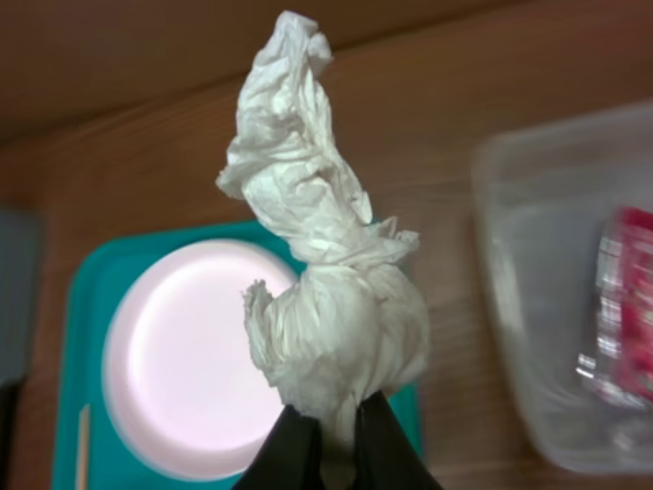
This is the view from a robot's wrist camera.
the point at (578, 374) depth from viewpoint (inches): 12.1
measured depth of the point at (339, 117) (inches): 16.1
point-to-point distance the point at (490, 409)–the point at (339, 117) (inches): 10.9
